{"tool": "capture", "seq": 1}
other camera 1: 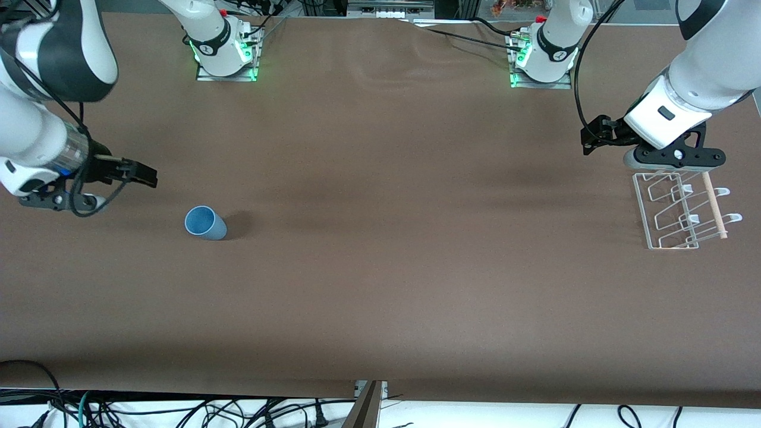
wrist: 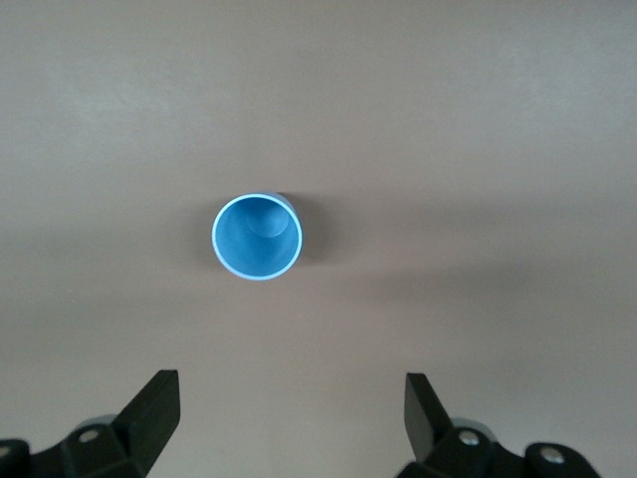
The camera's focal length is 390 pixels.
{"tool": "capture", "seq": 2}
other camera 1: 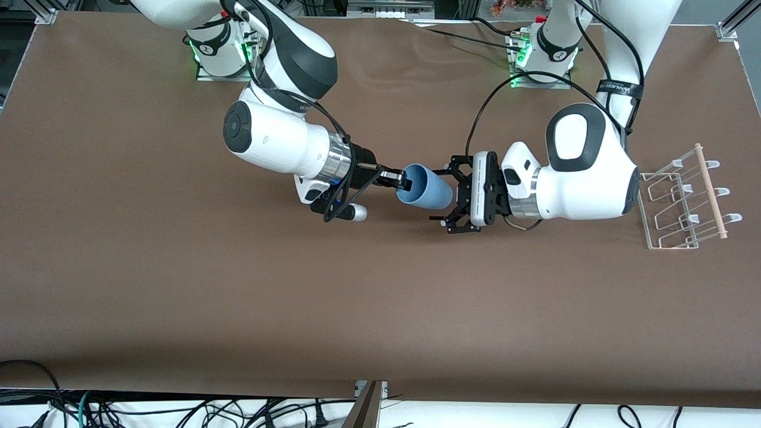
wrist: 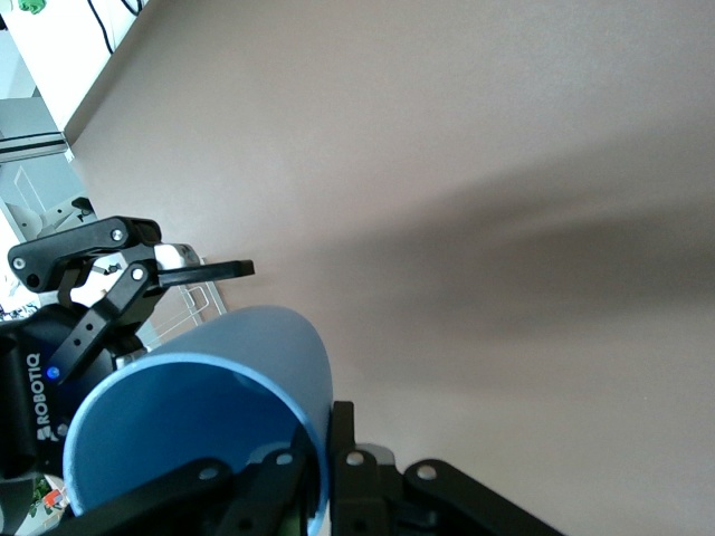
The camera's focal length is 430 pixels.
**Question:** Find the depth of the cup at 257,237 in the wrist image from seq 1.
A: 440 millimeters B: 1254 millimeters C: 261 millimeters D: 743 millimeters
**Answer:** A

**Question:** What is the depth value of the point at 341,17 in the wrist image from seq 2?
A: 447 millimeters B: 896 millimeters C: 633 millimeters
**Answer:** A

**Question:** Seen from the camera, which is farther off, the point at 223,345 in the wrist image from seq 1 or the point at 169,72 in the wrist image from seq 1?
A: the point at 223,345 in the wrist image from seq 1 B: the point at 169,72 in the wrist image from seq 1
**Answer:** A

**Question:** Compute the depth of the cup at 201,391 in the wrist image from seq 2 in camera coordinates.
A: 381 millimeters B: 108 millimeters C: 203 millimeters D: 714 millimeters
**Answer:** C

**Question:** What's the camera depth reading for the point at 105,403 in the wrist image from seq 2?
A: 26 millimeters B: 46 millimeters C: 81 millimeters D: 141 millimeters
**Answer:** D

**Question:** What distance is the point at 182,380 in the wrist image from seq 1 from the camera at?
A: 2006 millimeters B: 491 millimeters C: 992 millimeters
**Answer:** B

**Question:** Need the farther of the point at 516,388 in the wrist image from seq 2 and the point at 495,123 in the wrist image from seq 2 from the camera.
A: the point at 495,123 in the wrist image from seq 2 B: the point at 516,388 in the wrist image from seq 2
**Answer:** B

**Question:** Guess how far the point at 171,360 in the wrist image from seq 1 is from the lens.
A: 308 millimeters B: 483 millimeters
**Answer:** B

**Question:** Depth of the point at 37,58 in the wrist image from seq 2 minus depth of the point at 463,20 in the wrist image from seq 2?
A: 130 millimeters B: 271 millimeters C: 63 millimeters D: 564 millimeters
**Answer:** D

